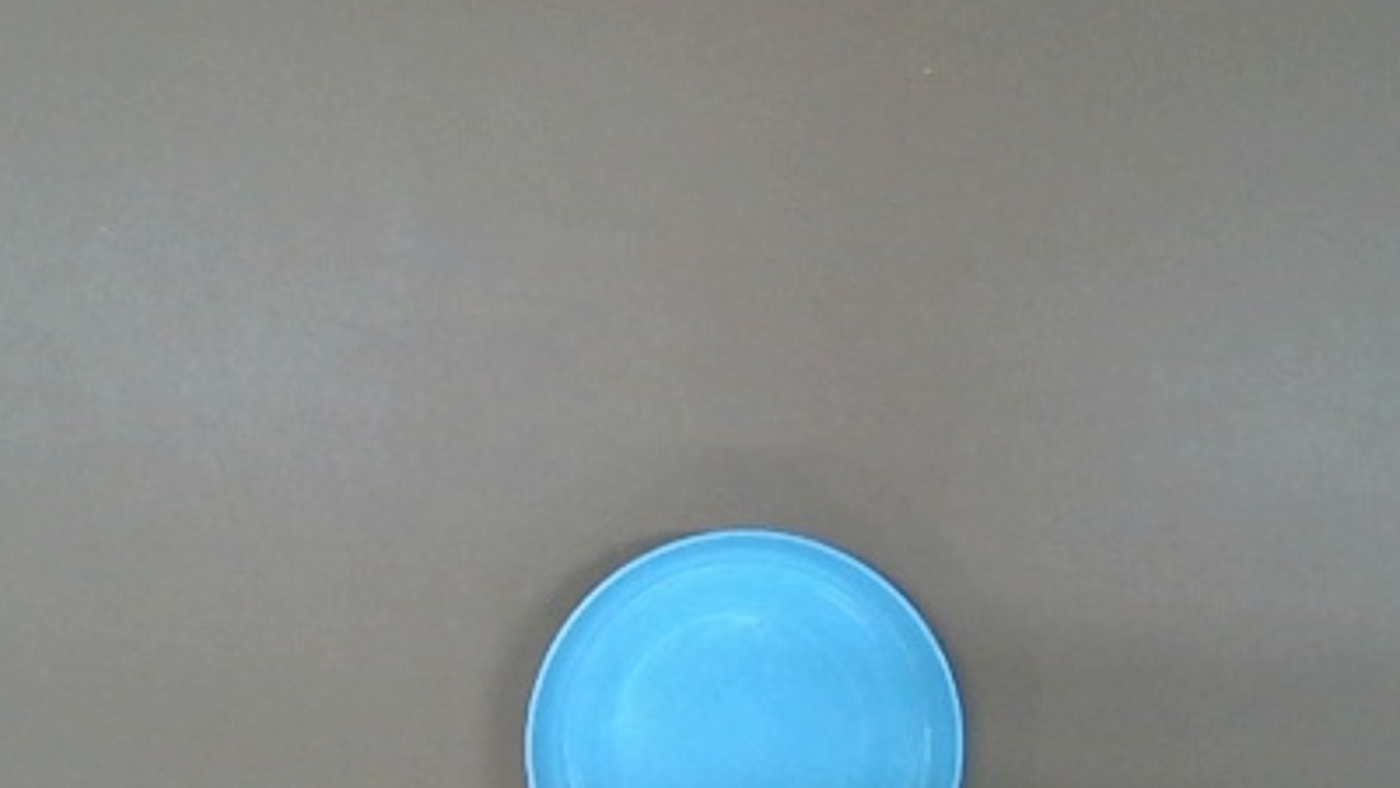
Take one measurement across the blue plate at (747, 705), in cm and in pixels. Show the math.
Physical span ≈ 19.9 cm
Edges: (526, 747), (960, 747)
Span in the image = 960 - 526 = 434 px
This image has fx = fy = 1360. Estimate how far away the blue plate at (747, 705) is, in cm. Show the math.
Depth = focal length * physical span / span in the image = 1360 * 19.9 / 434 = 62.4 cm
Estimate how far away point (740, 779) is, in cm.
64.1
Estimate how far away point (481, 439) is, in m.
0.636
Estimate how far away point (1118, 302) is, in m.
0.637
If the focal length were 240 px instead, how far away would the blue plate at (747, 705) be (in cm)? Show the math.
Depth = focal length * physical span / span in the image = 240 * 19.9 / 434 = 11.0 cm
